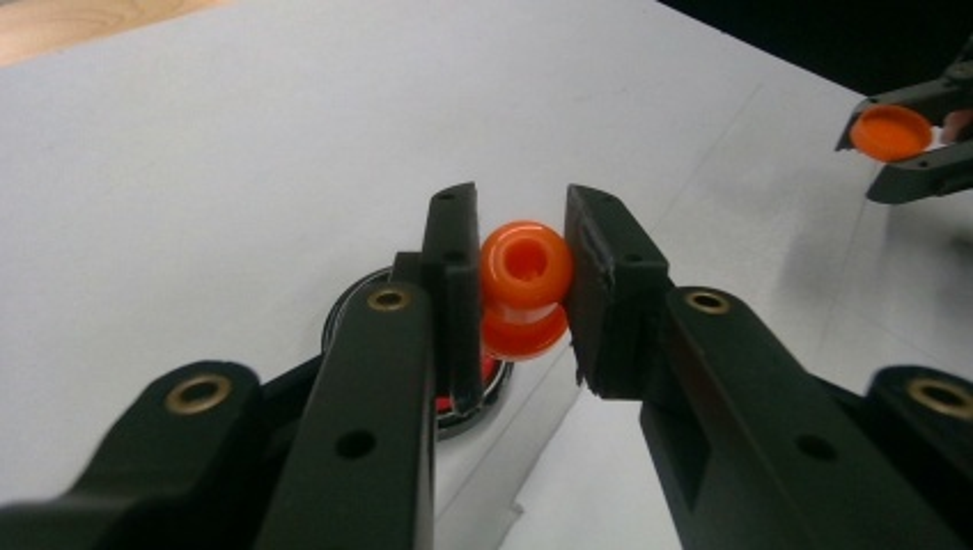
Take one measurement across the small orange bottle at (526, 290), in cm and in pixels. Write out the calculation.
Physical size ≈ 2.9 cm
Edges: (526, 223), (526, 358)
Apparent size = 358 − 223 = 135 px
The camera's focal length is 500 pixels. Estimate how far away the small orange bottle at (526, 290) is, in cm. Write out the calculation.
Depth = focal length × physical size / apparent size = 500 × 2.9 / 135 = 10.7 cm
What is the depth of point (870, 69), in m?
0.425
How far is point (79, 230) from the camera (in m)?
0.193
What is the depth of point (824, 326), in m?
0.236
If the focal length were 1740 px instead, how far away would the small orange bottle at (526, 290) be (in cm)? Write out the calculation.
Depth = focal length × physical size / apparent size = 1740 × 2.9 / 135 = 37.4 cm
